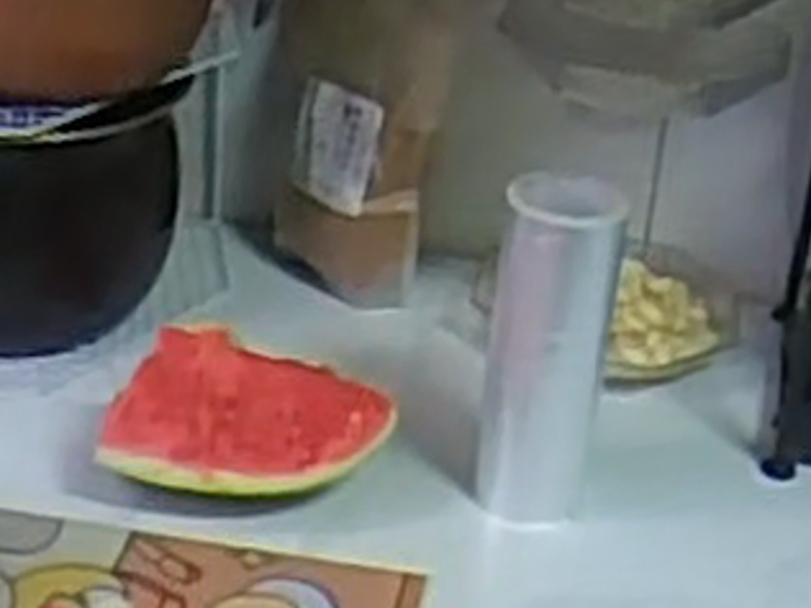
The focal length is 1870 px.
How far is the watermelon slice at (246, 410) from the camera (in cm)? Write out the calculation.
Edge pixels: (130, 376), (361, 464)
Actual size ≈ 14.3 cm
Apparent size = √((361 − 130)² + (464 − 376)²) = 247 px
Depth = focal length × actual size / apparent size = 1870 × 14.3 / 247 = 108.3 cm
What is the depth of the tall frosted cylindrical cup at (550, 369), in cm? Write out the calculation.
Edge pixels: (570, 175), (521, 523)
Actual size ≈ 20.7 cm
Apparent size = √((570 − 521)² + (523 − 175)²) = 351 px
Depth = focal length × actual size / apparent size = 1870 × 20.7 / 351 = 110.3 cm
